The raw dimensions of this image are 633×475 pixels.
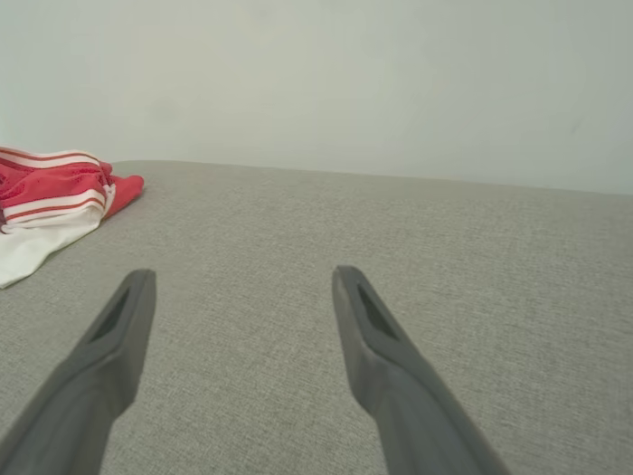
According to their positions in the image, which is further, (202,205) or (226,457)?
(202,205)

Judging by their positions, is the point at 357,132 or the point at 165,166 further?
the point at 357,132

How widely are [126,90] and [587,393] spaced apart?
2.483ft

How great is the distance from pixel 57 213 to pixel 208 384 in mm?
260

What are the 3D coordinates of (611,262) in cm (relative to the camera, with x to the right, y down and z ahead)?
(16.9, 1.5, 27.3)

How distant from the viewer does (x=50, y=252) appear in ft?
1.177

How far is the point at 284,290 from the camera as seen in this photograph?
0.918ft

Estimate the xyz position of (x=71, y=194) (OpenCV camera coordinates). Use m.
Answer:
(-0.228, -0.041, 0.391)

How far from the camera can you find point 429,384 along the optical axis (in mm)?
78

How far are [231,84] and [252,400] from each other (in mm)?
532

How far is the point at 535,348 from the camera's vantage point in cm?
22.2

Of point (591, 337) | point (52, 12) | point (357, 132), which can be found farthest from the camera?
point (52, 12)

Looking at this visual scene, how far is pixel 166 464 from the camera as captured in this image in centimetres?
19.2

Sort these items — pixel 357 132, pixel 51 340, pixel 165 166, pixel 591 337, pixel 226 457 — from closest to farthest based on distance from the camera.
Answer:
pixel 226 457 → pixel 591 337 → pixel 51 340 → pixel 165 166 → pixel 357 132

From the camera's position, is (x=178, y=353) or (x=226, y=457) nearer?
(x=226, y=457)

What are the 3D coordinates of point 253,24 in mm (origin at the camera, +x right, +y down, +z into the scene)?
(-82, -274, 583)

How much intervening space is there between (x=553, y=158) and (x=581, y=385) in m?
0.375

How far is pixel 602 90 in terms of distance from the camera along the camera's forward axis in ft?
1.540

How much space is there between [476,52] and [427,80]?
0.185 ft

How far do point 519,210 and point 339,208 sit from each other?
0.131m

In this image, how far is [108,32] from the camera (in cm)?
68.6

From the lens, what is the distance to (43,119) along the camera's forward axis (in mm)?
866

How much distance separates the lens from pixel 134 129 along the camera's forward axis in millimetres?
770
